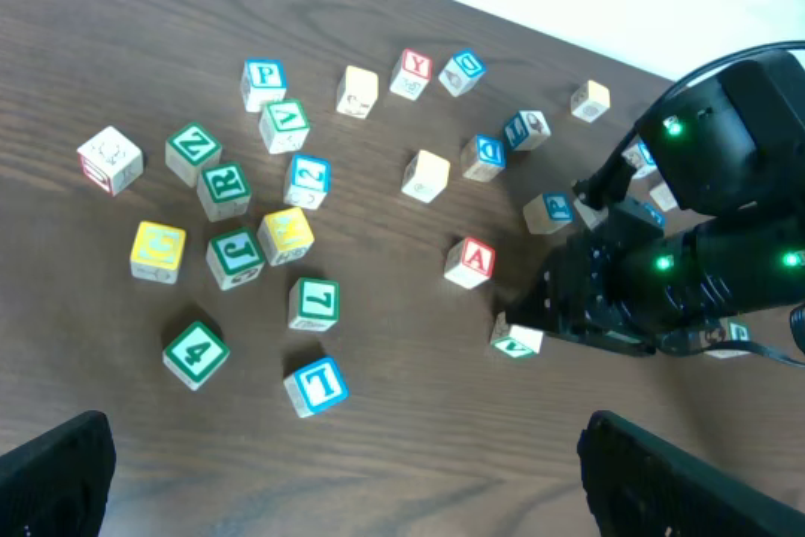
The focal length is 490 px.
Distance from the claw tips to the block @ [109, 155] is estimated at 30.9 centimeters.
